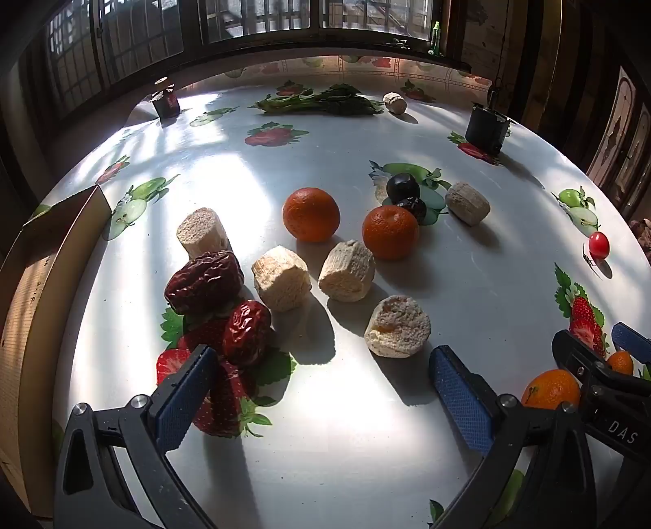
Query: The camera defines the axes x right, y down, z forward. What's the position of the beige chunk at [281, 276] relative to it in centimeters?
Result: (-1.9, 0.1, 10.8)
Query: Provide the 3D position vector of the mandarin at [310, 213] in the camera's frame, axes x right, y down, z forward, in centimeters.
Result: (-0.7, -3.3, 13.3)
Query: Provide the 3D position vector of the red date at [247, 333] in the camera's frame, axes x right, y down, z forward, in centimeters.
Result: (-3.2, 2.5, 9.8)
